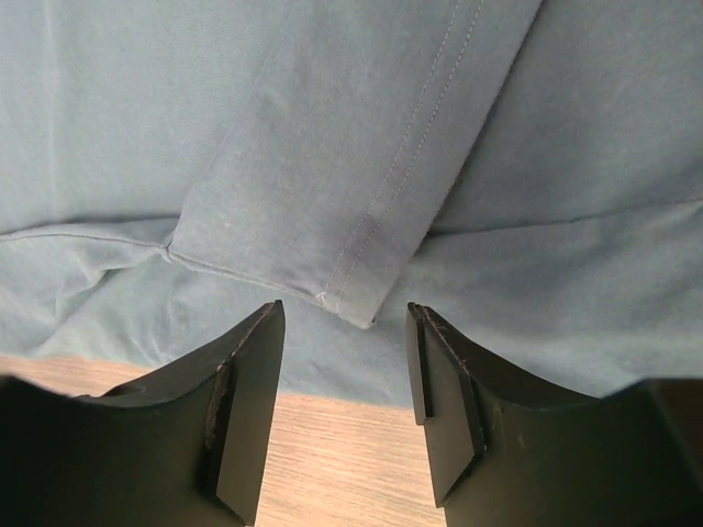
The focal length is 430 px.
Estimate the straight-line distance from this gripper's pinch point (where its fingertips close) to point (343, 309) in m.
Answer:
0.04

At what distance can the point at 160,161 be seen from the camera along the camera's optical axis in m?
0.22

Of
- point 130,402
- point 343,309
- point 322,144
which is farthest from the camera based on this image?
point 343,309

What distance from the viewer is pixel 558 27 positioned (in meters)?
0.12

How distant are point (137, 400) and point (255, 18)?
5.97 inches

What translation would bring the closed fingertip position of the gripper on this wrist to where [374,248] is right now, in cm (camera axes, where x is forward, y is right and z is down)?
(2.6, 1.1, -2.4)

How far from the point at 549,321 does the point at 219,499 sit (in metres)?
0.12

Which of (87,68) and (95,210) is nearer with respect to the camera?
(87,68)

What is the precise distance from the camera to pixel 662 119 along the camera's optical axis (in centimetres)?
11.6

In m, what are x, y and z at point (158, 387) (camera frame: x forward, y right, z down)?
(0.074, -0.034, 0.021)

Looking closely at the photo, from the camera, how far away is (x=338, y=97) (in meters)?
0.16

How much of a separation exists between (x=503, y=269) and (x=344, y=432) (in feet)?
0.43

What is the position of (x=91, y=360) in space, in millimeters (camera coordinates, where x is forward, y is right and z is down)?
(351, -216, 81)

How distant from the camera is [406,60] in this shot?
5.60 inches

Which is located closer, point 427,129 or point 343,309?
point 427,129

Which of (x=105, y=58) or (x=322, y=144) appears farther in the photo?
(x=105, y=58)

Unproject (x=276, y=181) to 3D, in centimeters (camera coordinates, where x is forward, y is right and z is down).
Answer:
(18.6, -3.3, -3.5)

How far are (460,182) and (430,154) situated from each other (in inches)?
0.58

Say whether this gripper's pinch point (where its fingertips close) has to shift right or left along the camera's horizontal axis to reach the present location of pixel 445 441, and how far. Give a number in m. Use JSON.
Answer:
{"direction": "right", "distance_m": 0.023}

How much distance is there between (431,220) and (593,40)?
7.3cm

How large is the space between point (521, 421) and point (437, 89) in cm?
11.7

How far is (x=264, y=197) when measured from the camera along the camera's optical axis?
0.628ft

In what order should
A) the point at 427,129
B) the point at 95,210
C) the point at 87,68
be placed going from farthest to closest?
the point at 95,210 > the point at 87,68 > the point at 427,129

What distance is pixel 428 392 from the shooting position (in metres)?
0.12

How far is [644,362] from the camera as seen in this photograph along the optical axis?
142mm

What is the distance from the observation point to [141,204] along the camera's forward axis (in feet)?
0.79

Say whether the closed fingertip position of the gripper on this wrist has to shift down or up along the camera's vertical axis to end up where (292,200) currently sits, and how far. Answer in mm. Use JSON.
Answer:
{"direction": "up", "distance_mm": 45}
